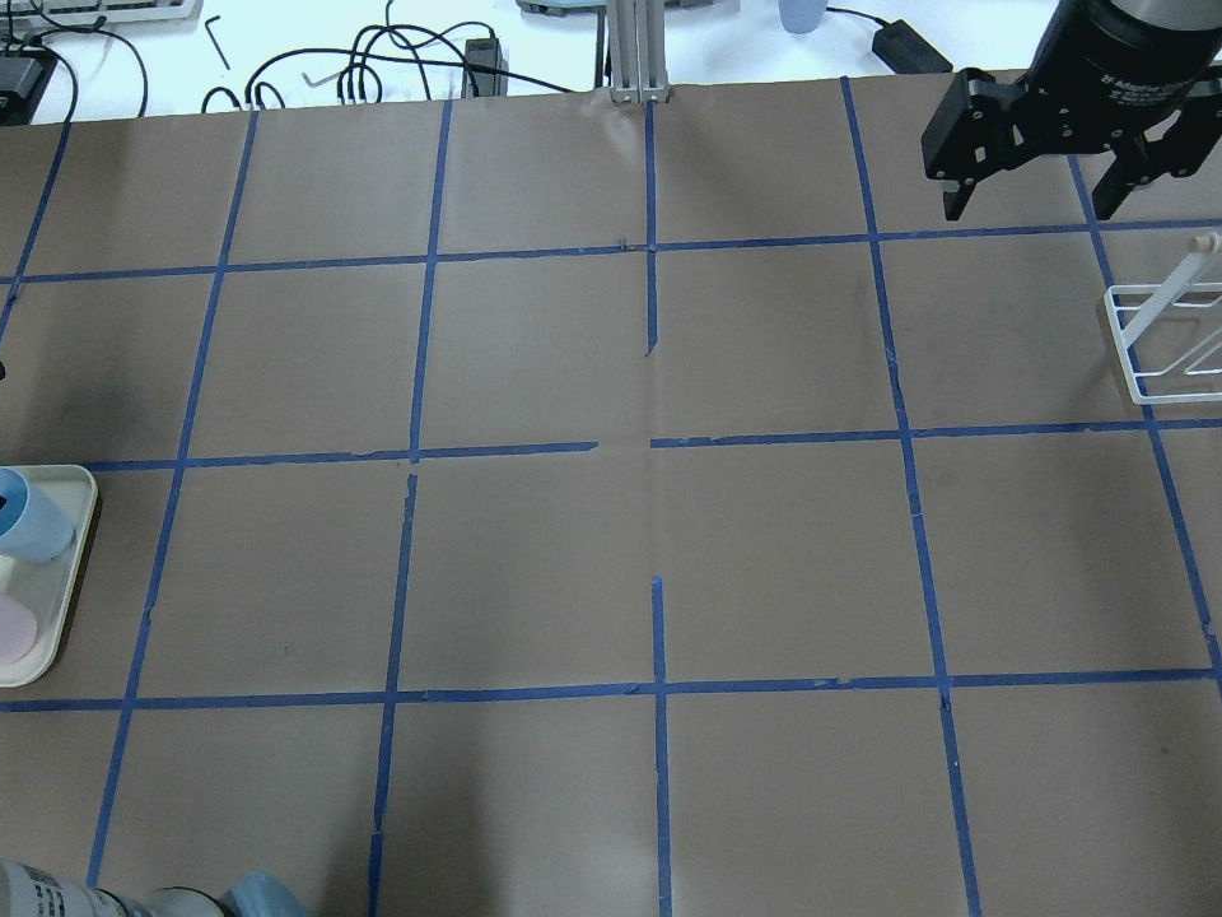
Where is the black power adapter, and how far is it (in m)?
(898, 45), 1.164 m
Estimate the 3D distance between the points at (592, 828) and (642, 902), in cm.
6.9
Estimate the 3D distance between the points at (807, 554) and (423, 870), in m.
0.430
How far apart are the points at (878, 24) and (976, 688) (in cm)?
89.2
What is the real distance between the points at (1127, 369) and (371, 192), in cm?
84.3
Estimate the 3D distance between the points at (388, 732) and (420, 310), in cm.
44.3
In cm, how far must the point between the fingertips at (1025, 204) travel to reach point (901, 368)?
35.6
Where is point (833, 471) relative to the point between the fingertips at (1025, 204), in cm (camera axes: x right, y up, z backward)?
-5.1, -17.2, -30.8
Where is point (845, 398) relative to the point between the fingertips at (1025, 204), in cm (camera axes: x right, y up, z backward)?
-3.1, -9.8, -34.2
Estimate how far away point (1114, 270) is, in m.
0.939
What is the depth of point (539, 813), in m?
0.746
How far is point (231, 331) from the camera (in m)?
0.965
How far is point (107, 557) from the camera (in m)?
0.868
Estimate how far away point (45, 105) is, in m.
1.228
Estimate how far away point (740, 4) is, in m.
1.238
